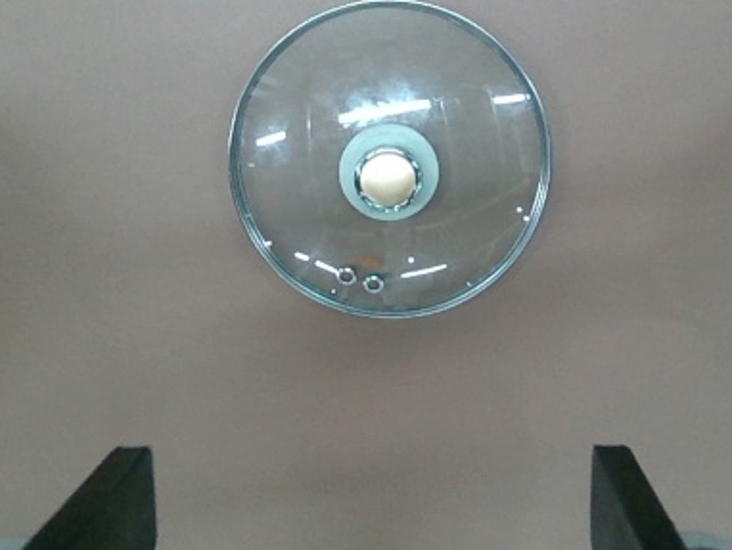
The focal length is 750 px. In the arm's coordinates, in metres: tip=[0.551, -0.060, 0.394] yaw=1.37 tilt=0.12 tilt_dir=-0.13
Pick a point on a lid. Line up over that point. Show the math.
Lid: at (391, 150)
Where the gripper would land: (402, 166)
Error right in the picture ≈ -0.008 m
Error up in the picture ≈ 0.010 m
Picture right, in the arm's axes = (cos(yaw), sin(yaw)) = (cos(1.37), sin(1.37)) = (0.199, 0.980)
Picture up, in the arm's axes = (-sin(yaw), cos(yaw)) = (-0.980, 0.199)
Move = error right * picture right + error up * picture up = -0.008 * (0.199, 0.980) + 0.010 * (-0.980, 0.199) = (-0.011, -0.006) m
Target = tip + move = (0.551, -0.060) + (-0.011, -0.006) = (0.540, -0.066) m
Length of the move = sqrt((-0.011)^2 + (-0.006)^2) = 0.013 m
Lined up to begin with (within 0.02 m)? 0.013 < 0.02, so yes
